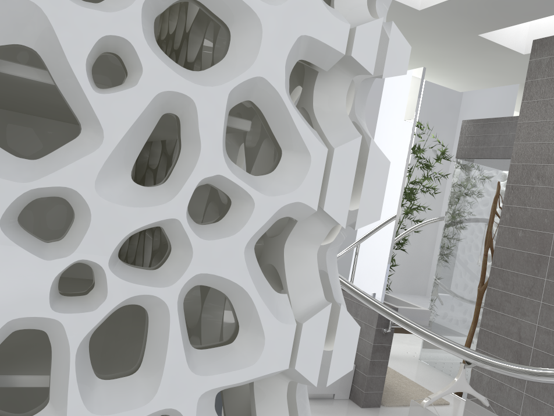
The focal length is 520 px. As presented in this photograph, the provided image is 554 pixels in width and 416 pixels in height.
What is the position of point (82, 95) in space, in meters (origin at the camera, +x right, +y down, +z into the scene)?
(-0.26, -0.15, 0.69)

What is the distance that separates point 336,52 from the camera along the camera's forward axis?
0.85m

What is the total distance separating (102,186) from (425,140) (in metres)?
12.4

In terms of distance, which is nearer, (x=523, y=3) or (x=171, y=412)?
(x=171, y=412)

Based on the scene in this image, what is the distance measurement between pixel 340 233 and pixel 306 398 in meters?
0.35

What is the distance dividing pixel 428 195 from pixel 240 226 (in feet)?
40.5

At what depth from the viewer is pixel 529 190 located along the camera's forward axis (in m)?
3.15

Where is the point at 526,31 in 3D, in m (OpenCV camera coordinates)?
(3.06, -2.17, 6.34)

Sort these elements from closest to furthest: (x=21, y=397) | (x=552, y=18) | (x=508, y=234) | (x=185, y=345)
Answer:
1. (x=185, y=345)
2. (x=21, y=397)
3. (x=508, y=234)
4. (x=552, y=18)

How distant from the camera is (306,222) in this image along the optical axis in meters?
0.94

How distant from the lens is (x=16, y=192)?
66 cm

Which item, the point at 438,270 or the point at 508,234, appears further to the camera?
the point at 438,270

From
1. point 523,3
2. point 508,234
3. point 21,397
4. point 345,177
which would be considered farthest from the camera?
point 523,3

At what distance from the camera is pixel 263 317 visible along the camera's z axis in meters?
0.84

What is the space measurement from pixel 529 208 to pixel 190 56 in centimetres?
232

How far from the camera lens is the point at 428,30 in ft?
20.1

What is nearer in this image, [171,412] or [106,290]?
[106,290]

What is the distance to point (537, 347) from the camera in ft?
9.69

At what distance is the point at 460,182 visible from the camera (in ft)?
19.4

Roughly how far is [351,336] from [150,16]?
24.4 inches

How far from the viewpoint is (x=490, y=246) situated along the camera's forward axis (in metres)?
5.06

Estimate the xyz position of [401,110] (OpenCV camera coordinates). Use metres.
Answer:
(1.06, -0.83, 4.42)

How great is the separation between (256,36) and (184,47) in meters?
1.22
